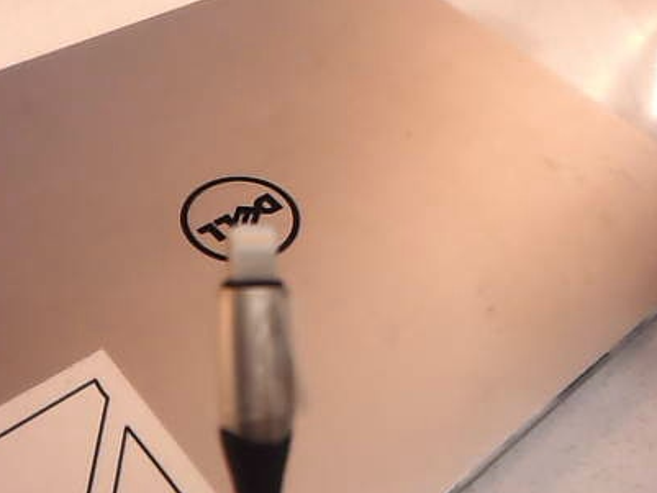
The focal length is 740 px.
Depth-wise, point [274, 218] exceeds point [76, 482] by 2.7 inches.
Along the camera's viewing axis, point [335, 56] is 12.6 inches out.
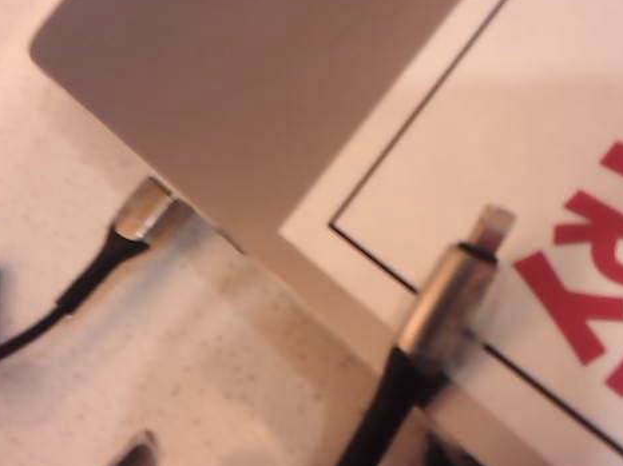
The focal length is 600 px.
Along the camera's viewing axis, point [87, 180] is 7.6 inches out.
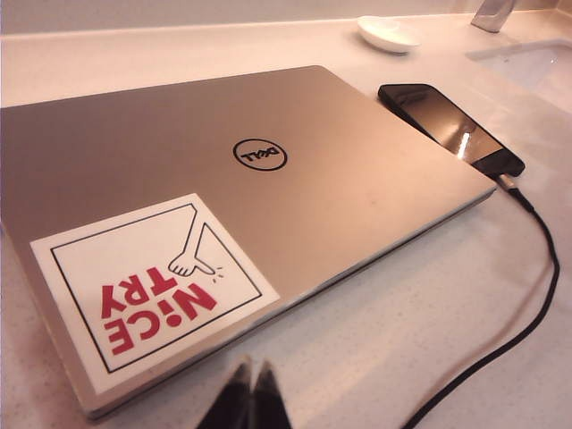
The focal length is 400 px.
Along the camera's viewing axis, point [29, 351] is 7.3 inches out.
